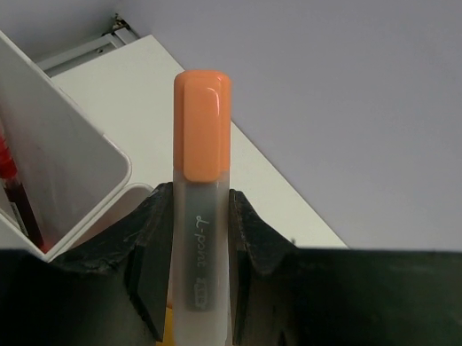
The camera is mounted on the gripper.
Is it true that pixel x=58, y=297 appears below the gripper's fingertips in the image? Yes.
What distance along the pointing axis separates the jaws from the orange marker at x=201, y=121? That'd be 11 mm.
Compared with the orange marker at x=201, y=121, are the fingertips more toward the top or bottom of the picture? The fingertips are nearer the bottom of the picture than the orange marker at x=201, y=121.
